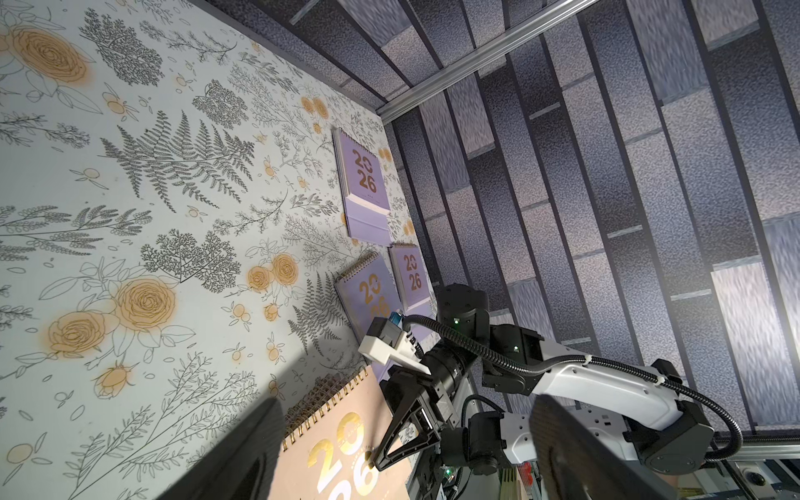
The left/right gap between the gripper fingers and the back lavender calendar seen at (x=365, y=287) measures 2.7 inches to the left.
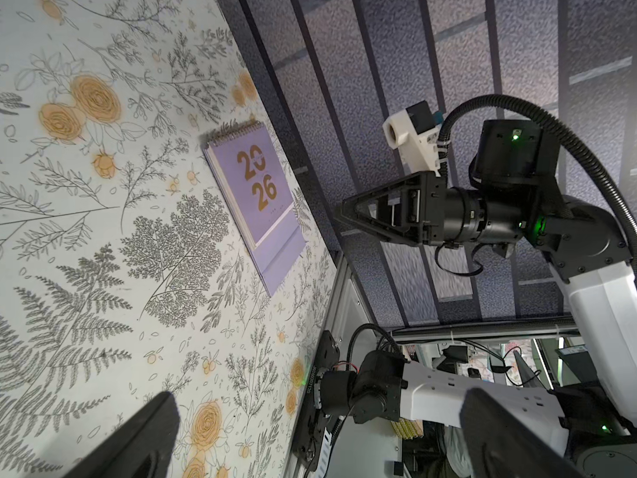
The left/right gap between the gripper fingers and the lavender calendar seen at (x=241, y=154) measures 4.1 inches to the left.
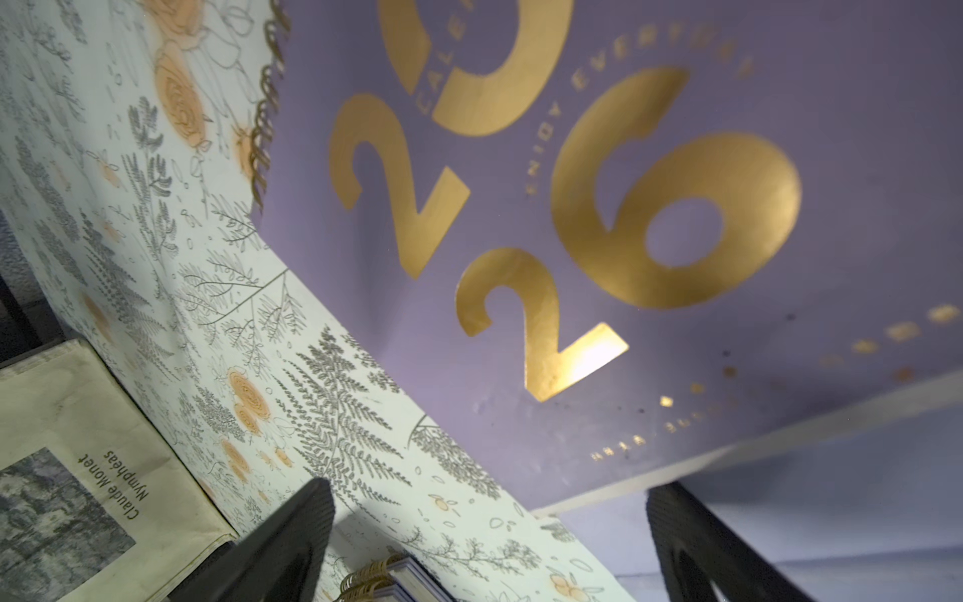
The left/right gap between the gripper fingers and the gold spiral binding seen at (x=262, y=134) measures 3.0 inches to the left.
